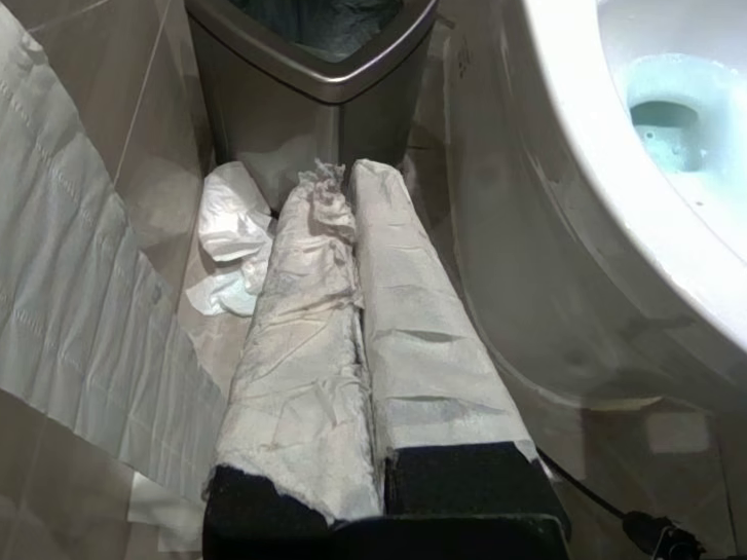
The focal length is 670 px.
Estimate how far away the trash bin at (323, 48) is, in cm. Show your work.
Actual span: about 25.8 cm
Edge pixels: (200, 75), (432, 25)
Apparent span = sqrt((432 - 200)^2 + (75 - 25)^2) = 237 px
Distance = focal length * actual span / apparent span = 670 * 25.8 / 237 = 72.9 cm
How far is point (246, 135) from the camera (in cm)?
79.1
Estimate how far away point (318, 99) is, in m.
0.628
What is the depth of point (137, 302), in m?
0.340
